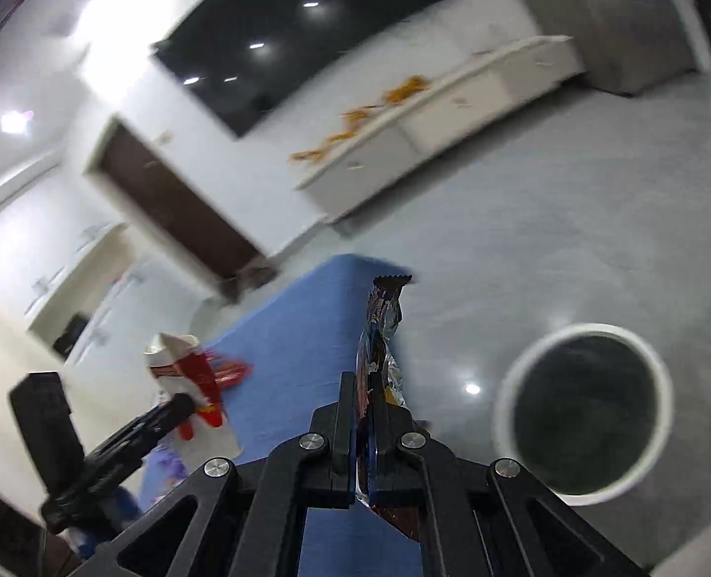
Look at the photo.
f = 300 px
Which is the closer of the two, the spot at pixel (411, 393) or the spot at pixel (546, 100)?
spot at pixel (411, 393)
What's the depth of the spot at pixel (105, 342) in this frame? I need it in m. Leave out the unit.
1.69
Please tell me the depth of the spot at pixel (384, 173) as seen from the camera. I need it in m. Leave out the unit.
1.48
Depth to the spot at pixel (503, 214), please. I need it in m. Leave out the unit.
0.96
From where this photo was taken, how far away is the spot at pixel (147, 265)? I need it in m. Leave out the unit.
2.37
Guess how far the spot at pixel (392, 74) is from the lens. I need it in m. Leave out the unit.
1.36
